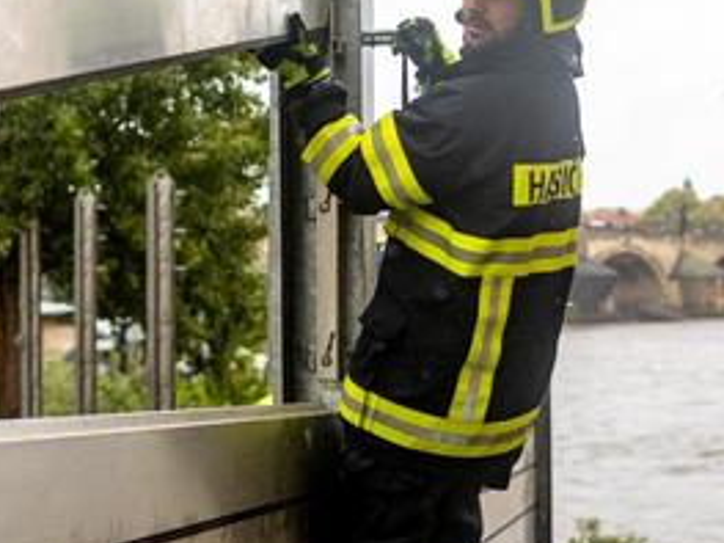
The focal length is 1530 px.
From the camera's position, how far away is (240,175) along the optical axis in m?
18.0

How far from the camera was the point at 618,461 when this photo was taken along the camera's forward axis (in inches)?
1201

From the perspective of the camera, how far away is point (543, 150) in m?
2.46

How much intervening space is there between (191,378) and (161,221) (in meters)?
7.89

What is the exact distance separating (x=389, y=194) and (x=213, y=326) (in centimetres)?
1586

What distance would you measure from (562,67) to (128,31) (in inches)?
45.1

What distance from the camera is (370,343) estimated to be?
7.86ft

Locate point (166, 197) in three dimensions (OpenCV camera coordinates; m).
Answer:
(-1.37, -0.52, 10.71)

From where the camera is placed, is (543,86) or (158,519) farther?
(543,86)

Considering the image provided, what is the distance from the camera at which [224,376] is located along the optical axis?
18.2 meters

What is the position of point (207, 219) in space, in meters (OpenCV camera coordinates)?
(-1.78, -0.60, 17.64)

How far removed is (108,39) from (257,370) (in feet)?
59.1

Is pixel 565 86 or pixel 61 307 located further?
pixel 61 307

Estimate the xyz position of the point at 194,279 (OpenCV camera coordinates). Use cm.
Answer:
(-196, 10, 1780)

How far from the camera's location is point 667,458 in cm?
3098

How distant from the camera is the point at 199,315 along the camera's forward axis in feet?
59.1

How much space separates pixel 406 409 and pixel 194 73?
1581 centimetres

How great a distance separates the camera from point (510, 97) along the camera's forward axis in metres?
2.42

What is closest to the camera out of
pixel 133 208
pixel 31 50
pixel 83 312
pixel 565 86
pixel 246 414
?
pixel 31 50

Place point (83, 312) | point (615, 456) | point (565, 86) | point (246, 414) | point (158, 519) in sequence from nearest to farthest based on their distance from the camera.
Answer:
point (158, 519)
point (246, 414)
point (565, 86)
point (83, 312)
point (615, 456)

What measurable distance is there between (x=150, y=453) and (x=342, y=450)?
0.76 meters

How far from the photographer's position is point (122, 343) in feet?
65.8

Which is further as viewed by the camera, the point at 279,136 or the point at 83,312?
the point at 83,312
